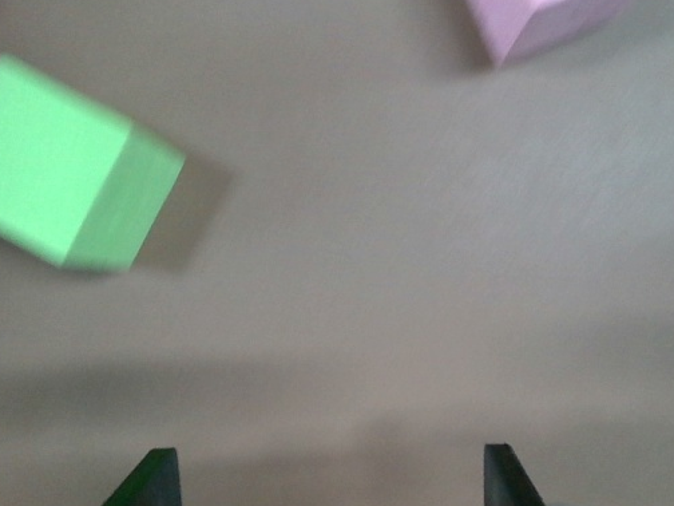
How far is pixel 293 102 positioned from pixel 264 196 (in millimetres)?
50

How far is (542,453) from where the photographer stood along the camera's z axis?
0.823ft

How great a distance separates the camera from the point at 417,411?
0.841 feet

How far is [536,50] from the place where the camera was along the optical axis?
0.257m

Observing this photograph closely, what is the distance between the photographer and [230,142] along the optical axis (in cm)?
26.8

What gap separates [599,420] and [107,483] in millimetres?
252

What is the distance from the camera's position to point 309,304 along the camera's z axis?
0.861 ft

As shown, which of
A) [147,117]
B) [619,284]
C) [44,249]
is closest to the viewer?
[44,249]

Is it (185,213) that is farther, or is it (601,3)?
(185,213)

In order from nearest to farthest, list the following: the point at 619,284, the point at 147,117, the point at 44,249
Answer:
the point at 44,249, the point at 619,284, the point at 147,117

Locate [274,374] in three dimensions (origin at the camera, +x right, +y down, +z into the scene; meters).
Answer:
(-0.031, 0.061, 0.263)

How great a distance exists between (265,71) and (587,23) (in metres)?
0.161

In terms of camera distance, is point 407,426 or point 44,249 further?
point 407,426

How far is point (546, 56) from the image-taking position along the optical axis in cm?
25.7

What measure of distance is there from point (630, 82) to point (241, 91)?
7.79 inches

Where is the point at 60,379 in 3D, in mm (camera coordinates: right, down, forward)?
(-141, 65, 271)

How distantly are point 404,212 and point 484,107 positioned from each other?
67mm

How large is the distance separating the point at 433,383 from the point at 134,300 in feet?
0.518

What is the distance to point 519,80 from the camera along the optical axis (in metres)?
0.258

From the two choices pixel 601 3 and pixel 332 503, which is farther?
pixel 332 503

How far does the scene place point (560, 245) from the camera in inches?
9.99

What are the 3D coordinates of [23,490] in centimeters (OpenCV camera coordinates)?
(-16.1, 12.2, 27.1)

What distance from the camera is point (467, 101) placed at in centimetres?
25.9
